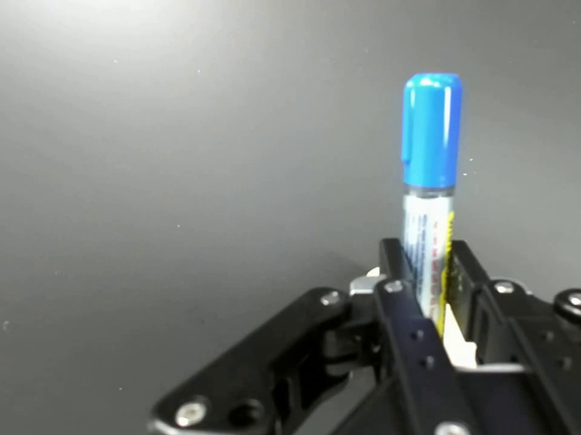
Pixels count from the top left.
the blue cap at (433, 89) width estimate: 1.9 cm.
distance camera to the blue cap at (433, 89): 14.2 cm.
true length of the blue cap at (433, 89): 3.7 cm.
